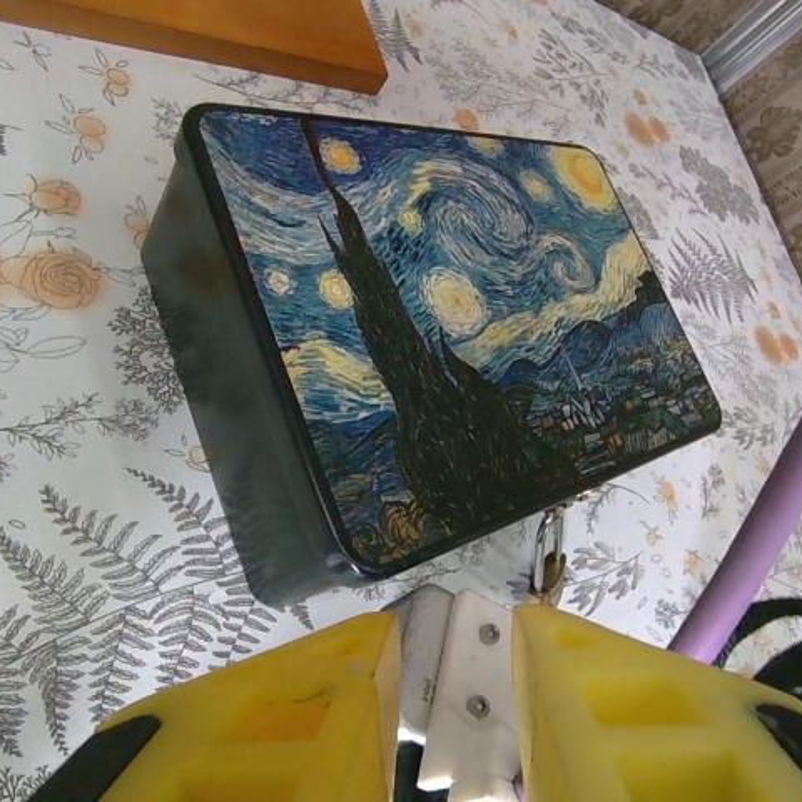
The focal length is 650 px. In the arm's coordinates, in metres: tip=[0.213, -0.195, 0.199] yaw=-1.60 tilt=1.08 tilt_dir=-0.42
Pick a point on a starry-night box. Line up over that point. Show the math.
Starry-night box: pixel (440, 318)
Spot straight below the gripper: (155, 708)
Gap right in the image ≈ 0.060 m
Gap up in the image ≈ 0.137 m
Image right, in the arm's axes = (cos(yaw), sin(yaw)) = (cos(-1.60), sin(-1.60)) = (-0.029, -1.000)
Image up, in the arm's axes = (-sin(yaw), cos(yaw)) = (1.000, -0.029)
Move = gap right * image right + gap up * image up = 0.060 * (-0.029, -1.000) + 0.137 * (1.000, -0.029) = (0.135, -0.064) m
New position = tip + move = (0.213, -0.195) + (0.135, -0.064) = (0.348, -0.259) m
Length of the move = sqrt(0.135^2 + (-0.064)^2) = 0.149 m
Lined up before the move (within 0.02 m)? 0.149 >= 0.02, so no
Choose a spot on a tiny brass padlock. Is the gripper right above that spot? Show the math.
Tiny brass padlock: pixel (548, 562)
Spot straight below the gripper: (155, 708)
Gap right in the image ≈ 0.167 m
Gap up in the image ≈ 0.070 m
Image right, in the arm's axes = (cos(yaw), sin(yaw)) = (cos(-1.60), sin(-1.60)) = (-0.029, -1.000)
Image up, in the arm's axes = (-sin(yaw), cos(yaw)) = (1.000, -0.029)
Move = gap right * image right + gap up * image up = 0.167 * (-0.029, -1.000) + 0.070 * (1.000, -0.029) = (0.065, -0.169) m
New position = tip + move = (0.213, -0.195) + (0.065, -0.169) = (0.278, -0.364) m
Length of the move = sqrt(0.065^2 + (-0.169)^2) = 0.181 m
Lined up (within 0.02 m)? 0.181 >= 0.02, so no
